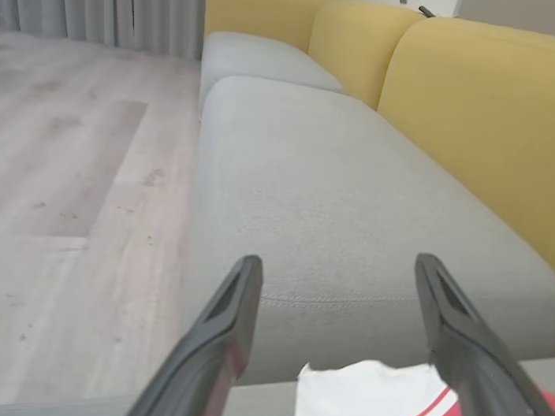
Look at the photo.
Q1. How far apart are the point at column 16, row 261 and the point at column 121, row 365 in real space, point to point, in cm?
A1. 39.2 cm

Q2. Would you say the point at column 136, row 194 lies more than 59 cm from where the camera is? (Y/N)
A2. Y

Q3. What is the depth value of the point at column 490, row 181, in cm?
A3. 79.3 cm

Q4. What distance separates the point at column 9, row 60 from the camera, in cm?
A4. 229.2 cm

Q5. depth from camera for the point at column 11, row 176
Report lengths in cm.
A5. 122.5 cm

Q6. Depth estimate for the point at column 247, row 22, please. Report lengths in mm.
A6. 2497 mm

